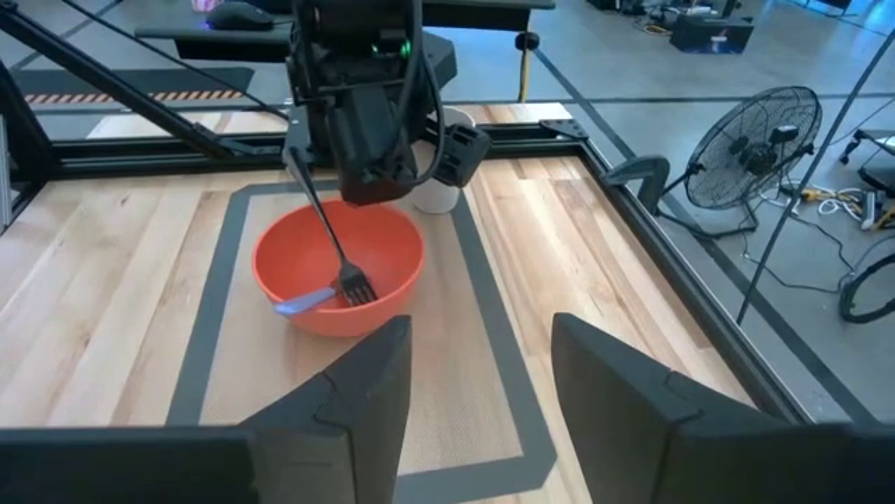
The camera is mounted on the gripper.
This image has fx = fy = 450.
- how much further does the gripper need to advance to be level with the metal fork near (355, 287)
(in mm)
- roughly 295 mm
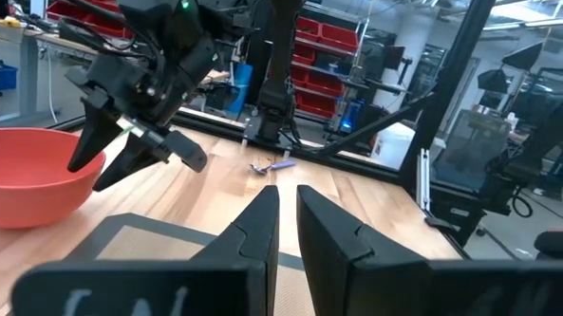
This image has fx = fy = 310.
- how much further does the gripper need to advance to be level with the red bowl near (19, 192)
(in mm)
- roughly 152 mm
